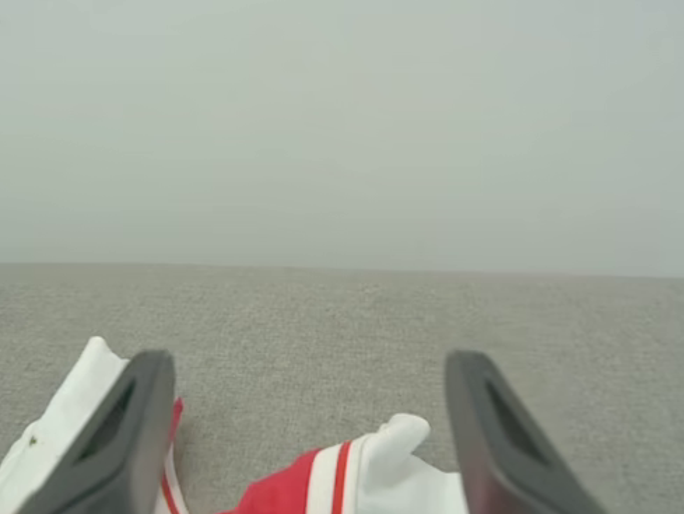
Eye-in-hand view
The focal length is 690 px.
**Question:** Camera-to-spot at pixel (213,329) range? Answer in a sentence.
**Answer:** The spot at pixel (213,329) has a depth from the camera of 40.8 centimeters.

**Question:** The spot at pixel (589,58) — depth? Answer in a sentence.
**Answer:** The distance from the camera to the spot at pixel (589,58) is 56.6 centimeters.

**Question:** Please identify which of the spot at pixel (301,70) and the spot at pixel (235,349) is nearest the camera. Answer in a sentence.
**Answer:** Measured from the camera, the closer of the spot at pixel (301,70) and the spot at pixel (235,349) is the spot at pixel (235,349).

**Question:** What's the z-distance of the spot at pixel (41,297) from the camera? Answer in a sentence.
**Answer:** The camera sees the spot at pixel (41,297) at a depth of 45.8 centimeters.

